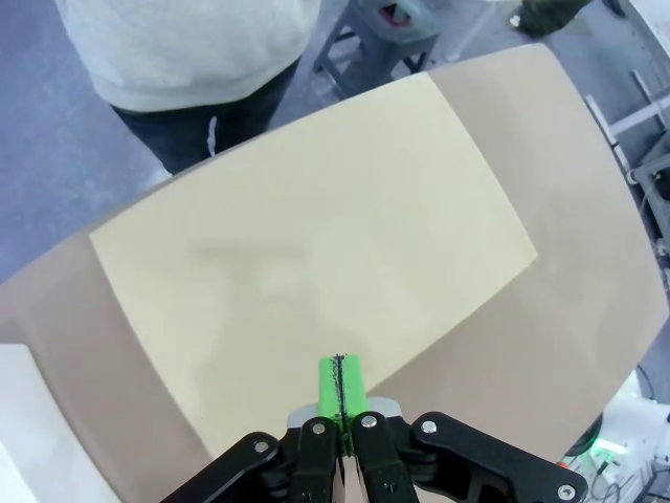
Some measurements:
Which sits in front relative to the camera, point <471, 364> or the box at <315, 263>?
the box at <315, 263>
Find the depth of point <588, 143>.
0.540 metres
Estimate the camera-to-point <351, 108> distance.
0.309 metres
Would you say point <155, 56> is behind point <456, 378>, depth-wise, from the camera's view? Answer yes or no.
no
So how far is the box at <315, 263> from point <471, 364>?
0.266 metres
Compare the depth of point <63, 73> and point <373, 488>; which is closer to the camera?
point <373, 488>
